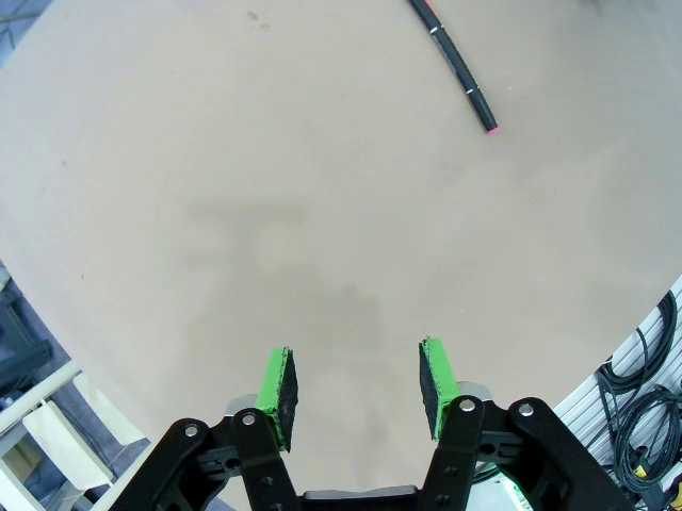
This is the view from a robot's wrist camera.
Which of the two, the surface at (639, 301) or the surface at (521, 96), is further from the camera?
The surface at (639, 301)
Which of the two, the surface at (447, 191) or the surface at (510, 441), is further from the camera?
The surface at (447, 191)
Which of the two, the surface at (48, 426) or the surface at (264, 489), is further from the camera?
The surface at (48, 426)
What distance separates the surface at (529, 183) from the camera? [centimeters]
27.0 cm
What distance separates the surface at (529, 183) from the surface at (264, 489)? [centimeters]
27.7 cm
